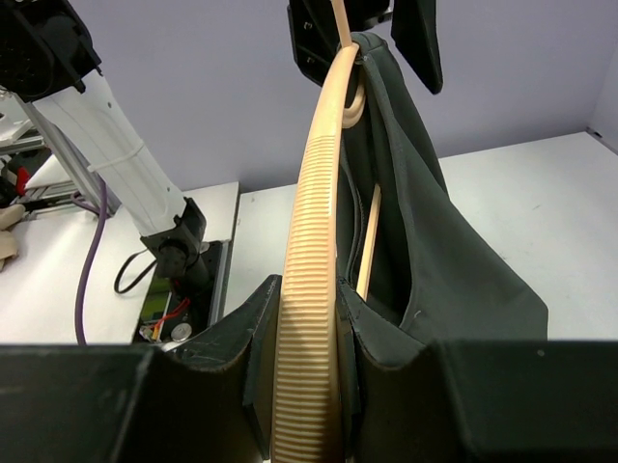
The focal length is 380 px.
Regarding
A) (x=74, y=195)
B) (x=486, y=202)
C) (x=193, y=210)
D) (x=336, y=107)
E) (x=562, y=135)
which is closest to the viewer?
(x=336, y=107)

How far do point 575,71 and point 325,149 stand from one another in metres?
0.804

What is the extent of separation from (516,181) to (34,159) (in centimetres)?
122.1

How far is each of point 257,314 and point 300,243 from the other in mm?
27

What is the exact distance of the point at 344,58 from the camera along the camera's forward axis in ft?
0.585

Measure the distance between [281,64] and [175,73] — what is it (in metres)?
0.188

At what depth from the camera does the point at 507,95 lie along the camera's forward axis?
0.727 m

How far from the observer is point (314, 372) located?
100mm

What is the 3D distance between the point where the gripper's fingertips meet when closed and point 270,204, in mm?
604

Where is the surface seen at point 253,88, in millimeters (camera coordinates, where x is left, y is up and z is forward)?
(95, 258, 689)

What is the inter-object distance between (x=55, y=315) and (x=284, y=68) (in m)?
0.568

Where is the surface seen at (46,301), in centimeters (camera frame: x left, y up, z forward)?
(44.4, -12.3, 64.6)

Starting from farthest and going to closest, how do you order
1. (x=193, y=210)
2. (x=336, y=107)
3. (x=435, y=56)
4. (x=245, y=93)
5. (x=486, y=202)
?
(x=245, y=93)
(x=486, y=202)
(x=193, y=210)
(x=435, y=56)
(x=336, y=107)

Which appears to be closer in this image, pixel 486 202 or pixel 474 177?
pixel 486 202

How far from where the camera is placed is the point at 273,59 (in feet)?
2.161

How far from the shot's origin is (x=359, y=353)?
0.075 metres

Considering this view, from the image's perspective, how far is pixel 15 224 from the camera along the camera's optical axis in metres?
0.866

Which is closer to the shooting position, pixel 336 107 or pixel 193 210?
pixel 336 107

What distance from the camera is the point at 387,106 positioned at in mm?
211

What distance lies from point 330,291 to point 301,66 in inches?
9.35

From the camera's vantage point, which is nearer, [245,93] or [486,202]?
[486,202]

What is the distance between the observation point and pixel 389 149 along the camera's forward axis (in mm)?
225

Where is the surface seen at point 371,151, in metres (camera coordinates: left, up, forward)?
(-0.040, 0.048, 0.232)

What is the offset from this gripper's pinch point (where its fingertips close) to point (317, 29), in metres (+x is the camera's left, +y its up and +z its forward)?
(-0.008, 0.161, 0.116)

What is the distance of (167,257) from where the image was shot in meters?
0.514

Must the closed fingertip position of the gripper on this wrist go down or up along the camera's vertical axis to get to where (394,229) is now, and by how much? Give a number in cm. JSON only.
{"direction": "up", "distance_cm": 2.1}

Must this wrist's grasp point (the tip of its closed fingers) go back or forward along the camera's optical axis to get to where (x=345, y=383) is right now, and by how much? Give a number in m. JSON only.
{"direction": "back", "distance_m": 0.059}
